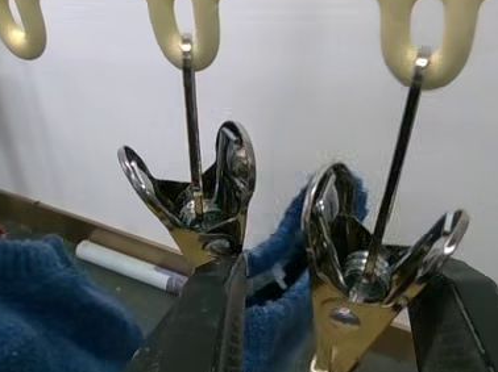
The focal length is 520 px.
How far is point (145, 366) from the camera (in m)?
0.069
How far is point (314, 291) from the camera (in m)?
0.104
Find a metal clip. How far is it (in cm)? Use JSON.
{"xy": [366, 279], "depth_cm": 9.5}
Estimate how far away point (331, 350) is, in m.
0.123
